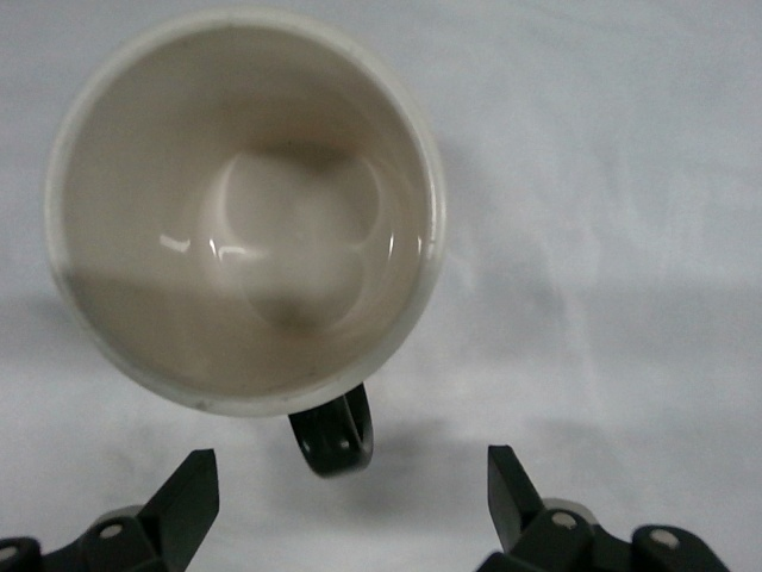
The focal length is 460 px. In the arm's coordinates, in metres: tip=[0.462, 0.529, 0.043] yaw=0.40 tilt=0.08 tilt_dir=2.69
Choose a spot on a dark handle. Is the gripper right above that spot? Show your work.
Dark handle: at (333, 434)
Where the gripper would land: (360, 426)
Error right in the picture ≈ -0.002 m
Error up in the picture ≈ 0.021 m
Picture right, in the arm's axes = (cos(yaw), sin(yaw)) = (cos(0.40), sin(0.40)) = (0.921, 0.389)
Picture up, in the arm's axes = (-sin(yaw), cos(yaw)) = (-0.389, 0.921)
Move = error right × picture right + error up × picture up = -0.002 × (0.921, 0.389) + 0.021 × (-0.389, 0.921) = (-0.010, 0.019) m
New position = tip + move = (0.462, 0.529) + (-0.010, 0.019) = (0.452, 0.548) m
Distance to move = √((-0.010)² + 0.019²) = 0.021 m
Lined up (within 0.02 m)? 0.021 ≥ 0.02, so no
